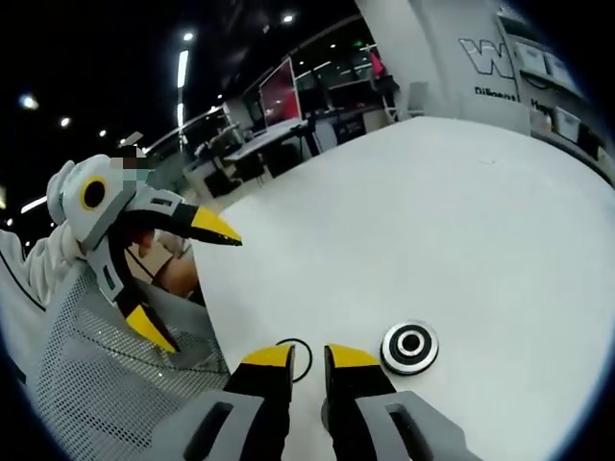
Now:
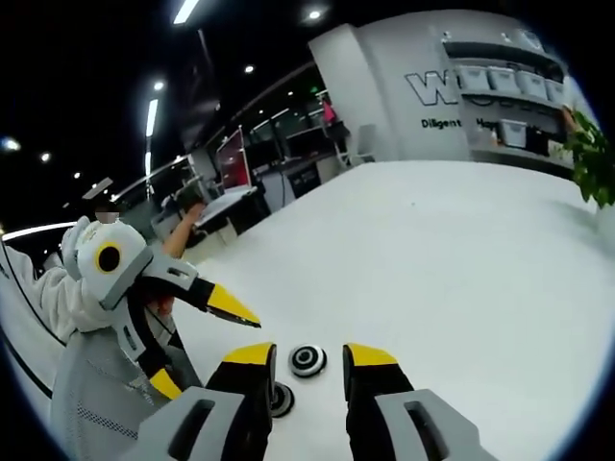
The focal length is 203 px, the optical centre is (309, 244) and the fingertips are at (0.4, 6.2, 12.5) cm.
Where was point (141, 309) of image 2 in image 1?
[122, 249]
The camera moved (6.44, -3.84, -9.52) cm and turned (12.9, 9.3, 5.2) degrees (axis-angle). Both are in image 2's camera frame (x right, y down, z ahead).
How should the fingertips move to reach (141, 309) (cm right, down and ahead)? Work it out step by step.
Same point in image 1: (122, 249)
Lens distortion: too large to triangulate
Depth ≈ 13.6 cm
Right of the camera ≈ -16.0 cm
Down from the camera ≈ 6.2 cm
Offset = (right, down, depth) − fingertips = (-16.0, 6.2, 13.6) − (0.4, 6.2, 12.5) = (-16.4, 0.0, 1.1) cm
Between the fingers? no
